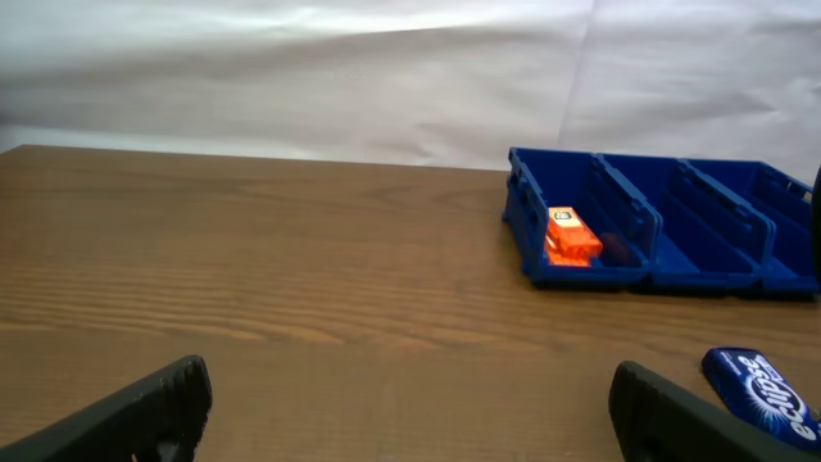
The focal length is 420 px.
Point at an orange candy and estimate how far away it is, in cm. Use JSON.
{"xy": [574, 245], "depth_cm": 38.1}
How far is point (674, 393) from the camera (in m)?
0.076
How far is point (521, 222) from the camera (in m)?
0.424
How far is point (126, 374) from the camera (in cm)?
28.8
